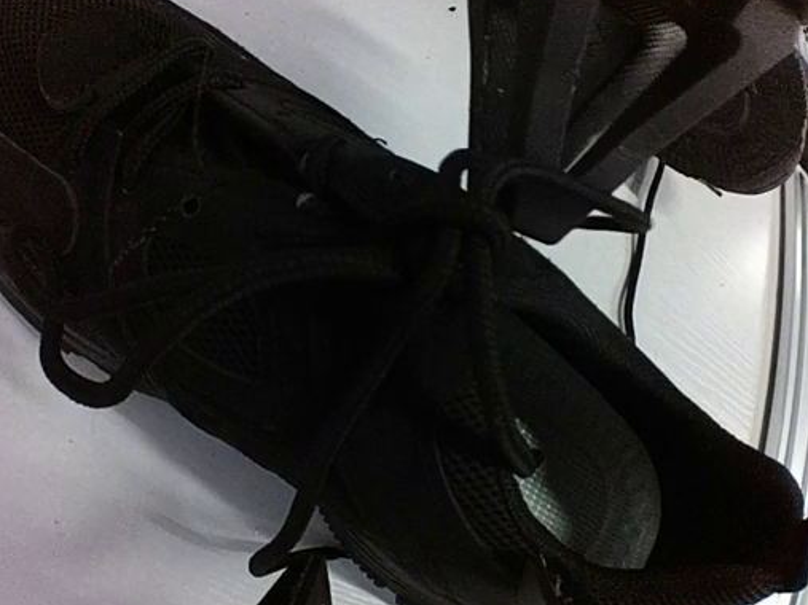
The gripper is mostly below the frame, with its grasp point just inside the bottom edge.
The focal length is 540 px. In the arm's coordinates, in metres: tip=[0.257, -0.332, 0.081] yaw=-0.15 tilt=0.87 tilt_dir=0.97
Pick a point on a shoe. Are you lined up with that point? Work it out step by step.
Shoe: at (196, 233)
Spot straight below the gripper: (427, 575)
Gap right in the image ≈ -0.048 m
Gap up in the image ≈ 0.062 m
Image right, in the arm's axes = (cos(yaw), sin(yaw)) = (cos(-0.15), sin(-0.15)) = (0.989, -0.149)
Image up, in the arm's axes = (-sin(yaw), cos(yaw)) = (0.149, 0.989)
Move = gap right * image right + gap up * image up = -0.048 * (0.989, -0.149) + 0.062 * (0.149, 0.989) = (-0.038, 0.068) m
Goal = tip + move = (0.257, -0.332) + (-0.038, 0.068) = (0.219, -0.264) m
Length of the move = sqrt((-0.038)^2 + 0.068^2) = 0.078 m
Lined up (within 0.02 m)? 0.078 >= 0.02, so no
